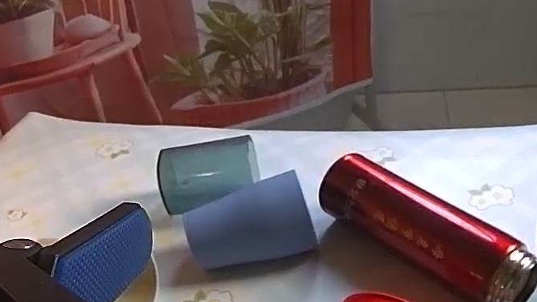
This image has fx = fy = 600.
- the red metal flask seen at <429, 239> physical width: 5.6 cm
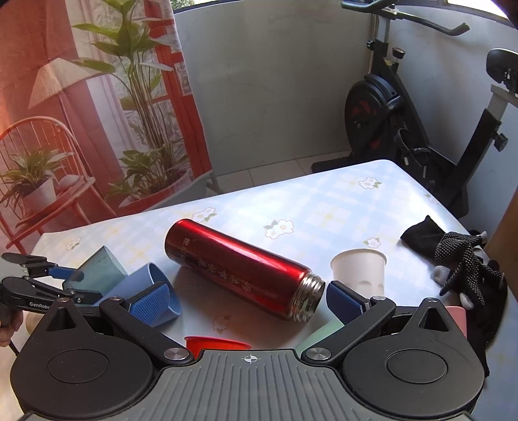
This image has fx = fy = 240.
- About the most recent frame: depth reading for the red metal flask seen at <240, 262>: 25.4 cm
